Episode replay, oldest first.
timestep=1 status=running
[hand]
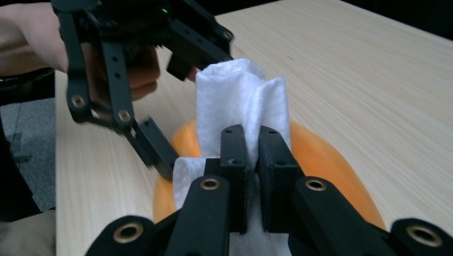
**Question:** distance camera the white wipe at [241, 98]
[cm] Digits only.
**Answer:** 10.9

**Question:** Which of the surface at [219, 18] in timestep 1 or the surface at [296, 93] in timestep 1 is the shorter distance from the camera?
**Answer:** surface at [296, 93] in timestep 1

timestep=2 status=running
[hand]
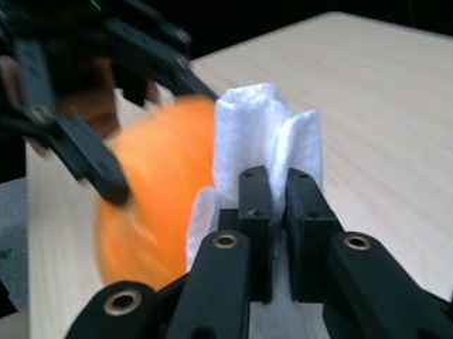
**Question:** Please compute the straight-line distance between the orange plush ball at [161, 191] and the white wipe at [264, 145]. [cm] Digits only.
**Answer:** 3.7

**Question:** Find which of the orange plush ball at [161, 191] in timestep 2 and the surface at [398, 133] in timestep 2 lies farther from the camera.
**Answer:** surface at [398, 133] in timestep 2

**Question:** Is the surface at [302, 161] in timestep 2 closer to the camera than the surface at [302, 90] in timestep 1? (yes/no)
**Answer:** yes

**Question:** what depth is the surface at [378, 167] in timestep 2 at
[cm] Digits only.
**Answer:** 27.3

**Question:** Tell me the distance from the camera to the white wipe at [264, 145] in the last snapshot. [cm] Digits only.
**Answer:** 10.2

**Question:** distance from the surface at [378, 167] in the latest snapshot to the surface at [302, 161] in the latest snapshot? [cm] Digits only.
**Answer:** 19.8

